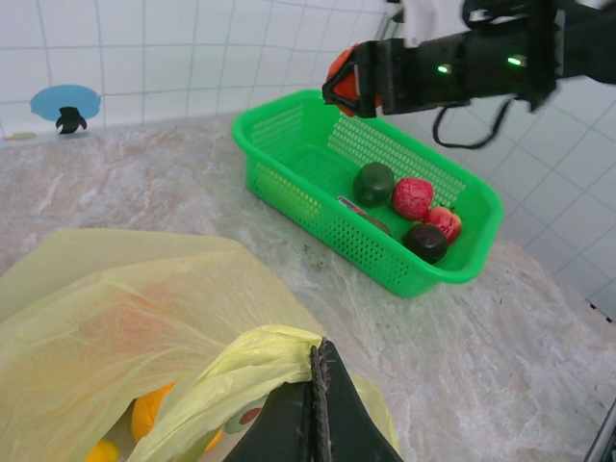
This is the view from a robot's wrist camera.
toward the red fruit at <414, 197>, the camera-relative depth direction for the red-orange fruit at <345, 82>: farther
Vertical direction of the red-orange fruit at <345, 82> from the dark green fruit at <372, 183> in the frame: up
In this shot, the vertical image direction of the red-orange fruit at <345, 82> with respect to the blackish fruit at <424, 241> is up.
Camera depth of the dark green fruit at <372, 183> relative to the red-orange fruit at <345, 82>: farther.
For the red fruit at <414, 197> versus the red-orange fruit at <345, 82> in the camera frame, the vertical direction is down.
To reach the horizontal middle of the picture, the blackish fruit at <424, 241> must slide left.
